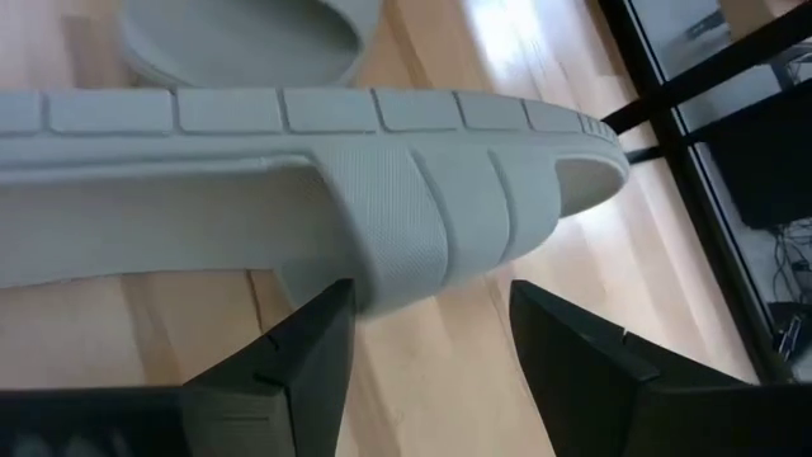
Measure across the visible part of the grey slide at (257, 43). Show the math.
Actual size ≈ 10.6 cm
Edge pixels: (121, 43), (368, 43)
Size in pixels = 368 - 121 = 247 px
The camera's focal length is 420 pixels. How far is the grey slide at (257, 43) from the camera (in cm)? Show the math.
Distance = focal length · actual size / size in pixels = 420 · 10.6 / 247 = 18.0 cm
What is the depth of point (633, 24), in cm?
37.2
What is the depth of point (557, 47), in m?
0.334
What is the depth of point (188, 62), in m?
0.178
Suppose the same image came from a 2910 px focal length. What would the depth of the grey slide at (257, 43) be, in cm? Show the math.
Distance = focal length · actual size / size in pixels = 2910 · 10.6 / 247 = 124.9 cm
